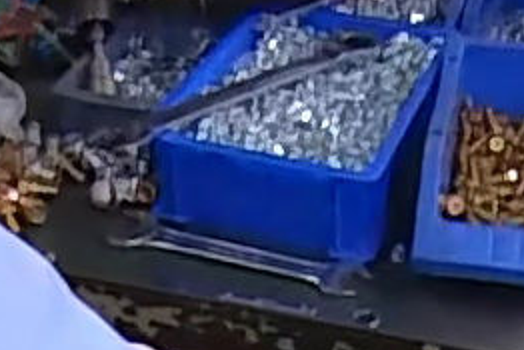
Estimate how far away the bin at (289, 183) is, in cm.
74.6
